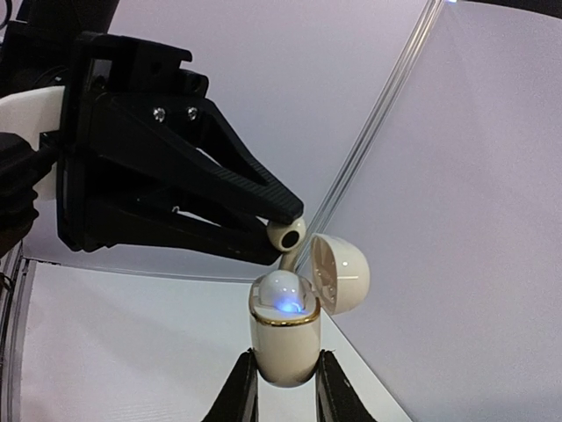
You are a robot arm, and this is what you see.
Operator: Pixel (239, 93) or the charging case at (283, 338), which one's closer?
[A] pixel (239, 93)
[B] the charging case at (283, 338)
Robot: [B]
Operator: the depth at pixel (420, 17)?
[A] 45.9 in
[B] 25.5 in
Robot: [B]
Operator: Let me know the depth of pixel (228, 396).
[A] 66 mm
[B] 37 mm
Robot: [A]
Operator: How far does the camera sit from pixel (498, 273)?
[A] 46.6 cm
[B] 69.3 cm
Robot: [A]
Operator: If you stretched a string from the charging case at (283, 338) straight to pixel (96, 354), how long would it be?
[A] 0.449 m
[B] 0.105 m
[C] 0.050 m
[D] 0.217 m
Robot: [A]
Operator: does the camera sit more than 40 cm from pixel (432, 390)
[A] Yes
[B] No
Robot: [A]
